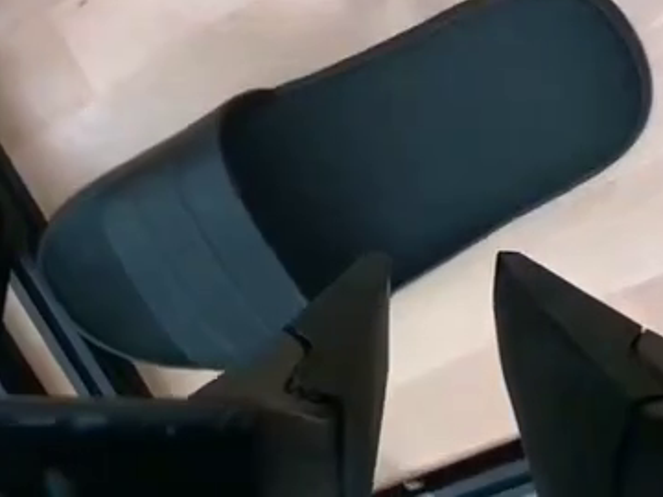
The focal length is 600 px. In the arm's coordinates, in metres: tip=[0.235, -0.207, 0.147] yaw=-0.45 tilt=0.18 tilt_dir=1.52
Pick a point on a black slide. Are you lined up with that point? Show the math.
Black slide: pixel (391, 155)
Spot straight below the gripper: (420, 161)
Error right in the picture ≈ -0.011 m
Error up in the picture ≈ 0.002 m
Picture right, in the arm's axes = (cos(yaw), sin(yaw)) = (cos(-0.45), sin(-0.45)) = (0.900, -0.435)
Picture up, in the arm's axes = (-sin(yaw), cos(yaw)) = (0.435, 0.900)
Move = error right · picture right + error up · picture up = -0.011 · (0.900, -0.435) + 0.002 · (0.435, 0.900) = (-0.009, 0.007) m
New position = tip + move = (0.235, -0.207) + (-0.009, 0.007) = (0.226, -0.200) m
Distance to move = √((-0.009)² + 0.007²) = 0.011 m
Lined up (within 0.02 m)? 0.011 < 0.02, so yes
